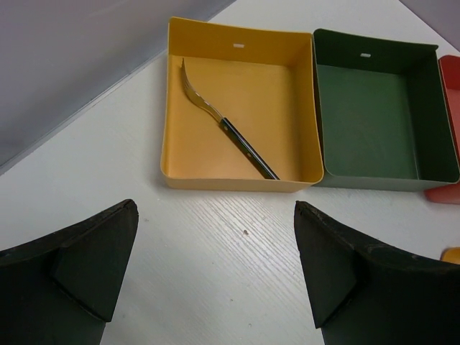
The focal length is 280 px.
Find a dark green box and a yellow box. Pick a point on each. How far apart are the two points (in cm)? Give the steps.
Dark green box: at (384, 125), depth ≈ 41.9 cm
Yellow box: at (253, 73), depth ≈ 40.8 cm
Difference in the image plane ≈ 21.0 cm
Depth difference = 41.9 - 40.8 = 1.1 cm
Distance = sqrt(difference in the image plane^2 + depth difference^2) = sqrt(21.0^2 + 1.1^2) = 21.0 cm
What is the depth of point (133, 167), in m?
0.350
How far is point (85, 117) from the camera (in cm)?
35.7
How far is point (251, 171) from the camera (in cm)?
36.8
